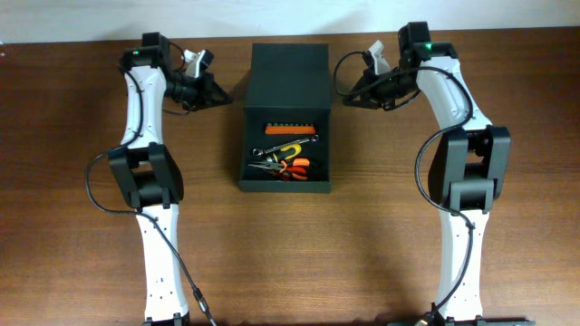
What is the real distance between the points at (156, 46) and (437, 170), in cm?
55.7
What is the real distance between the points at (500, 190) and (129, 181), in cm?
59.0
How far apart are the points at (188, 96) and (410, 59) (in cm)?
46.6
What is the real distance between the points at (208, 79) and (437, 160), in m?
0.516
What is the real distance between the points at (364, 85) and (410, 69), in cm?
14.7
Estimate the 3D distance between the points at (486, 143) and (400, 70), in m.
0.280
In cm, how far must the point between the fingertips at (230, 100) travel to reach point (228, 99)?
1.0
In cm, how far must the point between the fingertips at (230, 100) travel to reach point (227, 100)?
1.3
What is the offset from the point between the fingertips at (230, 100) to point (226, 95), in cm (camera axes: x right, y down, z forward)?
-0.9, -0.8, -1.4
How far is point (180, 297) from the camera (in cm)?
71.6
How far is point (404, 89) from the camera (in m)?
0.843
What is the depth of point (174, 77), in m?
0.874
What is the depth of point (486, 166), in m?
0.630
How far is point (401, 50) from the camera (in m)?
0.842
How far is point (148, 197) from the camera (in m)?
0.717
